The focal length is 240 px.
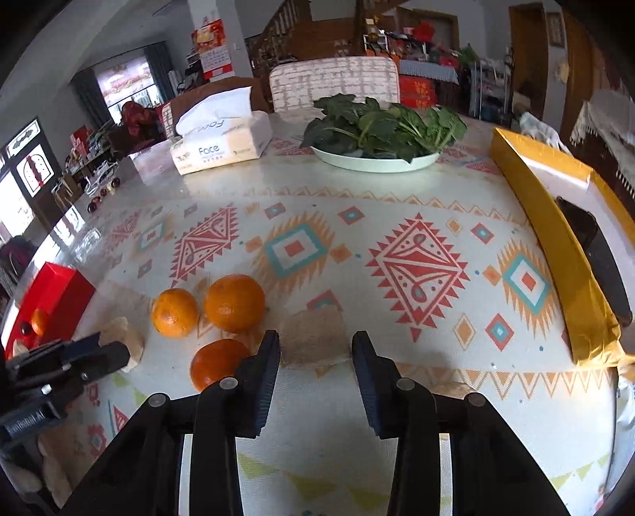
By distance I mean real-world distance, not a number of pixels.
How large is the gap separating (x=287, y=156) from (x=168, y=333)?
26.1 centimetres

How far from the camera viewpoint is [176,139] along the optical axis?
1.842 feet

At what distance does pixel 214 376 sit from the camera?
0.329ft

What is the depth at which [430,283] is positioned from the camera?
14.5 cm

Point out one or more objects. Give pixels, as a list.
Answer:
- long yellow box [556, 246]

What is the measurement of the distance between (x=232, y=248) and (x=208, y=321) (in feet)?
0.22

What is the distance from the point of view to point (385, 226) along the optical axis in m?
0.18

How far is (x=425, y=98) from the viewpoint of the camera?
1.44m

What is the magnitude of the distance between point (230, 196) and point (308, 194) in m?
0.09

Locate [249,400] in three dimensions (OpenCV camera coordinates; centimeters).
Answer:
(-2.1, 4.2, 7.2)

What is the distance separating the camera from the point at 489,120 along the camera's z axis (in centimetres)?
221.0

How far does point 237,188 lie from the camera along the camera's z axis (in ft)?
0.85

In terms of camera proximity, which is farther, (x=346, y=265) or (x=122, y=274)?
(x=122, y=274)

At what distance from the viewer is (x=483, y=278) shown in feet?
0.46

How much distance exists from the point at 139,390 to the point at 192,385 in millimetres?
49

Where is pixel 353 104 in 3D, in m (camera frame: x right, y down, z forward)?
(0.046, -0.198, 0.232)

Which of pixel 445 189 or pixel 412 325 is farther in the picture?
pixel 445 189

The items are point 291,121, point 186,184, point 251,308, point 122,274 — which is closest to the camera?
point 251,308
